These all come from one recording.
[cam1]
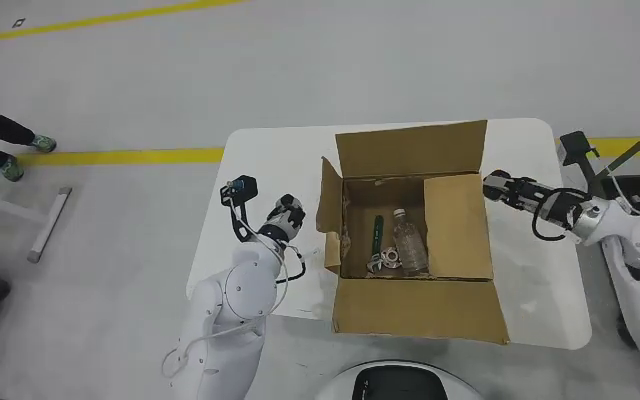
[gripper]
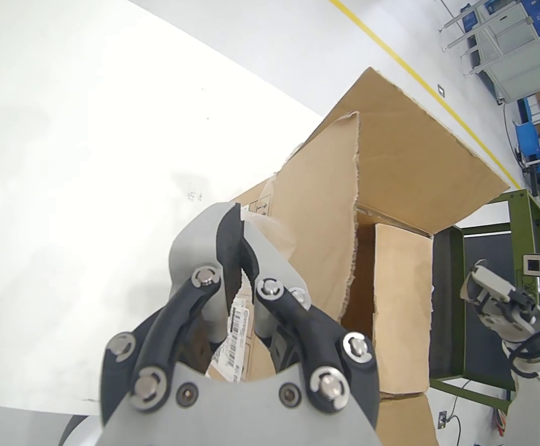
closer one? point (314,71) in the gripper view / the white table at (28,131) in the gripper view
The white table at (28,131) in the gripper view
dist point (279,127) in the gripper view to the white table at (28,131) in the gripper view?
About 40.1 cm
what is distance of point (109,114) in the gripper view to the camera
About 31.7 cm
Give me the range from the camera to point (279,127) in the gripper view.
About 48.5 cm
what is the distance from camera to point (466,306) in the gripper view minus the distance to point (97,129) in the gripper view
About 81.6 cm
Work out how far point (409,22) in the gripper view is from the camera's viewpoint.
About 244.5 cm
